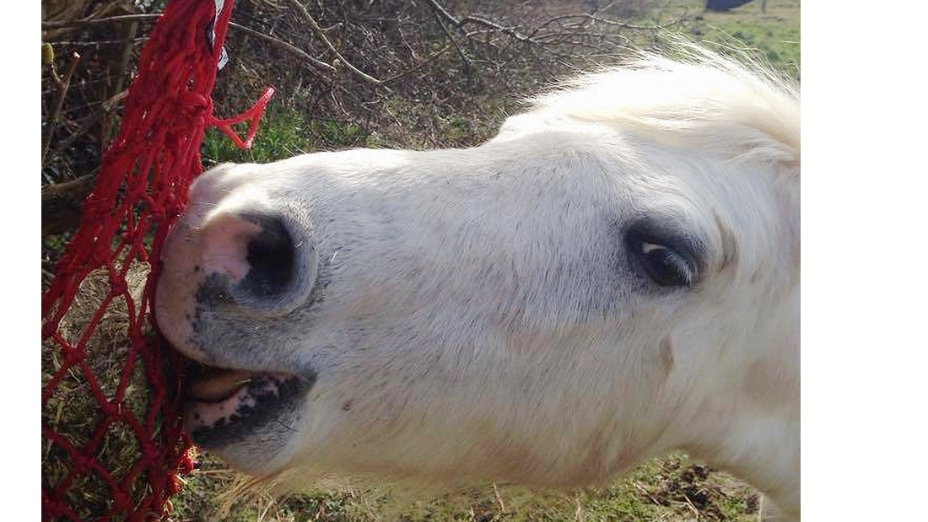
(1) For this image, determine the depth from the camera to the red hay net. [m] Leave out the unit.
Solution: 1.2
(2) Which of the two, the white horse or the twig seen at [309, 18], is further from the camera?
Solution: twig
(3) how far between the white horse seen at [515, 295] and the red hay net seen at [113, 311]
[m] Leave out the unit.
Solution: 0.4
